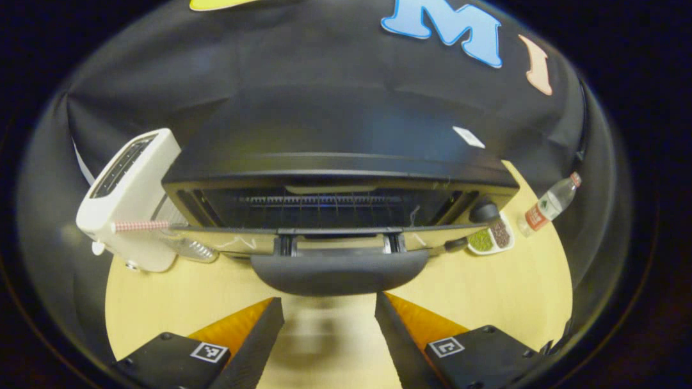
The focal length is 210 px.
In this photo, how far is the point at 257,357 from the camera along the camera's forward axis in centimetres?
6.6

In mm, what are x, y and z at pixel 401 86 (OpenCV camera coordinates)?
(134, -280, 397)

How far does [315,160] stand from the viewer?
5.34 inches

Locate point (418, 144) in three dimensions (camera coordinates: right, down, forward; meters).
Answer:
(0.064, -0.049, 0.165)

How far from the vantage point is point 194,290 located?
0.658 ft

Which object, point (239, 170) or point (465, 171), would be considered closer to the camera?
point (239, 170)

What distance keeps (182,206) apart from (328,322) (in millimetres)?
218

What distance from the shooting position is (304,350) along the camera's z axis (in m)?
0.171

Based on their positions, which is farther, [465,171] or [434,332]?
[465,171]

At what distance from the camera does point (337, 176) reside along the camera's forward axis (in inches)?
5.08

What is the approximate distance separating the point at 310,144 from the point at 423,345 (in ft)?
0.532

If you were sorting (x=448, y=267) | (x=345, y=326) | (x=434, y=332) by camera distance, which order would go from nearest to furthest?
(x=434, y=332), (x=345, y=326), (x=448, y=267)

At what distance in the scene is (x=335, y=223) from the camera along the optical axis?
26.6 cm

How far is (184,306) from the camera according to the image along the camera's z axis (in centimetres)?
17.7

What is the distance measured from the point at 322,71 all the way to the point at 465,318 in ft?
1.818

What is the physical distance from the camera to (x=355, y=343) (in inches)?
7.27

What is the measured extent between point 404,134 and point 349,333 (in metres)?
0.256

